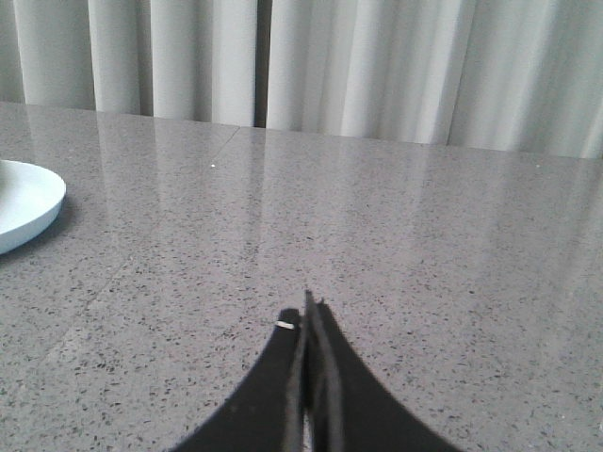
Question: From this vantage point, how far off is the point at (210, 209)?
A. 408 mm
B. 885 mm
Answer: A

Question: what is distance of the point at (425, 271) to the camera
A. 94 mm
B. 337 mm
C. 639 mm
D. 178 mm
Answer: B

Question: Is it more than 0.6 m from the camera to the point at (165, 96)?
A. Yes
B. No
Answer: A

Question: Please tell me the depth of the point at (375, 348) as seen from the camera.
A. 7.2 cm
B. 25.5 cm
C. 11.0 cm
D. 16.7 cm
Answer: B

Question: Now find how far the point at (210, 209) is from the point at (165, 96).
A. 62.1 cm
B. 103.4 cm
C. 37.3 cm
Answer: C

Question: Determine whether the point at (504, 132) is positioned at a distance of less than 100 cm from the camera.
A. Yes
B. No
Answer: A

